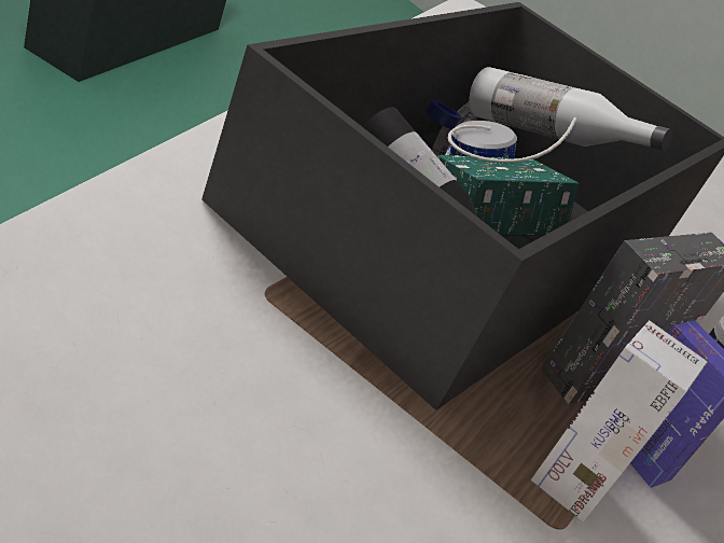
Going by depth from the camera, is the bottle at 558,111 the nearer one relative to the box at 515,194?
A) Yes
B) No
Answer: B
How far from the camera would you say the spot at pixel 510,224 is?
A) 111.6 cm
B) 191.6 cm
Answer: A
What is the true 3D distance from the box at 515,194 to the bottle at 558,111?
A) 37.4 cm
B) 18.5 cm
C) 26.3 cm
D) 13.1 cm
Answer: C
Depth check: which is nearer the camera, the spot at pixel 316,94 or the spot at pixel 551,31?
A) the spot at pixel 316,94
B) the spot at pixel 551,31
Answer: A
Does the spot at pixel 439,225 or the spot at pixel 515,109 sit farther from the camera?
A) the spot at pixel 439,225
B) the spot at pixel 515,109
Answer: B
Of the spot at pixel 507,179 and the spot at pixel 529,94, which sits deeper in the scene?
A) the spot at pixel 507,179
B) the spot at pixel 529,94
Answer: B
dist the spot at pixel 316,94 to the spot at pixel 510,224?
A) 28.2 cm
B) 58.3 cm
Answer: A
